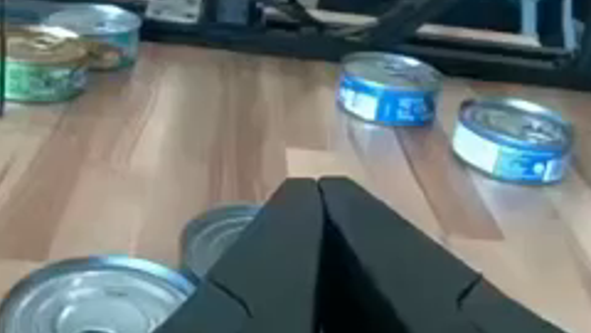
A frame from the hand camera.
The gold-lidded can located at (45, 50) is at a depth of 606 mm.
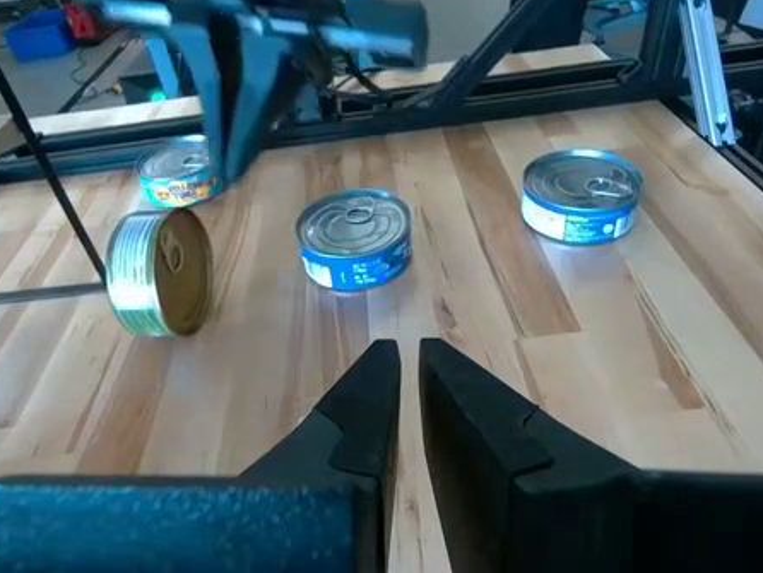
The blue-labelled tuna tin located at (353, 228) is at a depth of 404 mm.
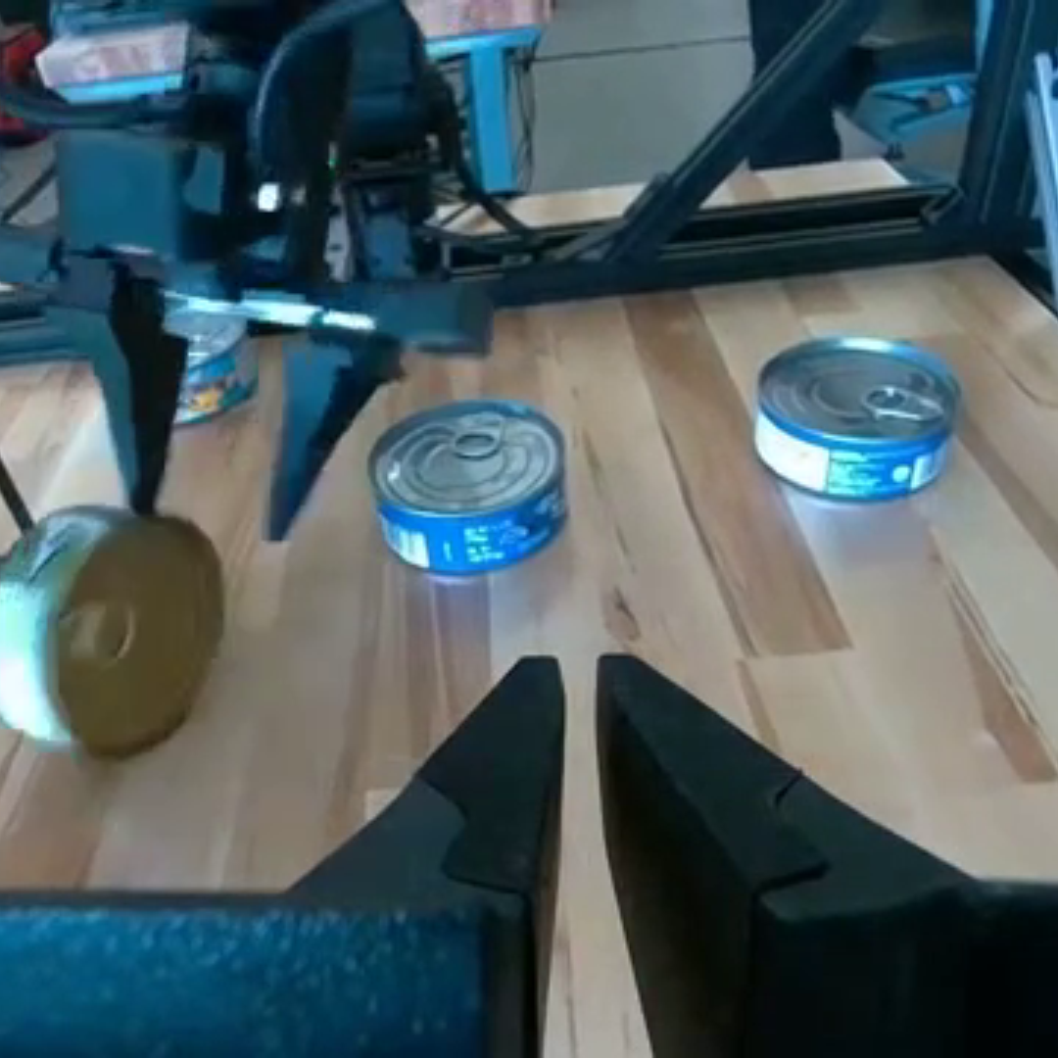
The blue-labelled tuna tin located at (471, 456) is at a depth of 410 mm.
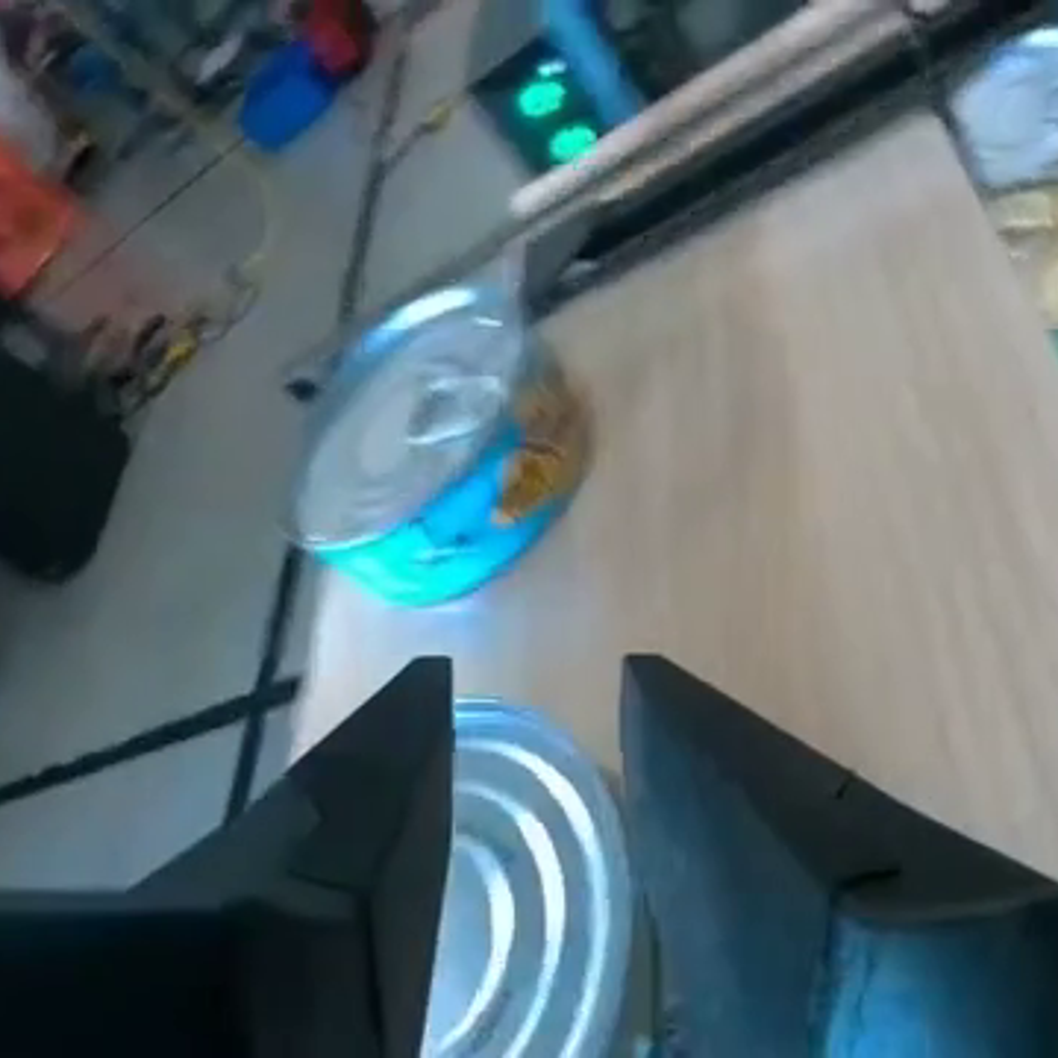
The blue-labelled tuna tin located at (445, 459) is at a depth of 221 mm.
